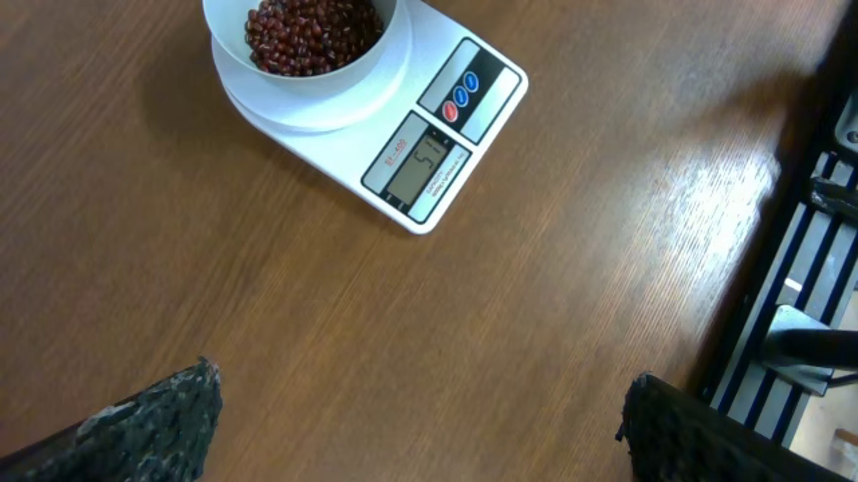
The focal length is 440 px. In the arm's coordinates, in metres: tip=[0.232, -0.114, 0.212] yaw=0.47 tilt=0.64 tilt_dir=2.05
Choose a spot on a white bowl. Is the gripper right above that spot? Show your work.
White bowl: pixel (231, 40)
Where the gripper would land: (428, 343)
Error right in the picture ≈ -0.129 m
Error up in the picture ≈ 0.191 m
Picture right, in the arm's axes = (cos(yaw), sin(yaw)) = (cos(0.47), sin(0.47)) = (0.892, 0.453)
Picture up, in the arm's axes = (-sin(yaw), cos(yaw)) = (-0.453, 0.892)
Move = error right · picture right + error up · picture up = -0.129 · (0.892, 0.453) + 0.191 · (-0.453, 0.892) = (-0.202, 0.112) m
Target = tip + move = (0.232, -0.114) + (-0.202, 0.112) = (0.030, -0.002) m
Distance to move = √((-0.202)² + 0.112²) = 0.231 m
Lined up (within 0.02 m)? 0.231 ≥ 0.02, so no
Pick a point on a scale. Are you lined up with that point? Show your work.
Scale: pixel (397, 135)
Where the gripper would land: (428, 343)
Error right in the picture ≈ -0.024 m
Error up in the picture ≈ 0.149 m
Picture right, in the arm's axes = (cos(yaw), sin(yaw)) = (cos(0.47), sin(0.47)) = (0.892, 0.453)
Picture up, in the arm's axes = (-sin(yaw), cos(yaw)) = (-0.453, 0.892)
Move = error right · picture right + error up · picture up = -0.024 · (0.892, 0.453) + 0.149 · (-0.453, 0.892) = (-0.089, 0.122) m
Target = tip + move = (0.232, -0.114) + (-0.089, 0.122) = (0.143, 0.008) m
Distance to move = √((-0.089)² + 0.122²) = 0.151 m
Lined up (within 0.02 m)? 0.151 ≥ 0.02, so no
